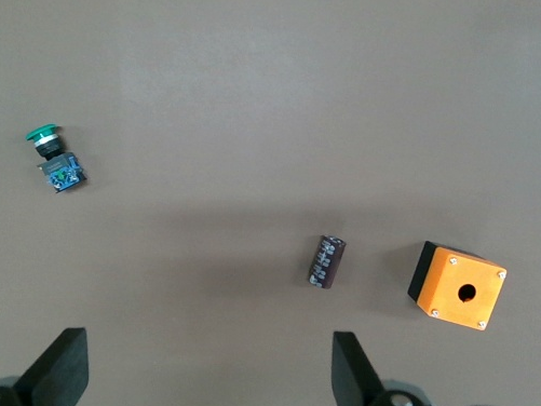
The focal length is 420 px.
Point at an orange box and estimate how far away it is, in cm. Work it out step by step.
Position in the image: (456, 285)
Edge pixels: (444, 319), (467, 253)
Apparent span = sqrt((467 - 444)^2 + (319 - 253)^2) = 70 px
Physical span: about 8.2 cm
Distance from the camera = focal length * physical span / apparent span = 420 * 8.2 / 70 = 49.2 cm
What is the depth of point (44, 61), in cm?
51.0
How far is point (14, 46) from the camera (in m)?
0.51
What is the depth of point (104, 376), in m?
0.56
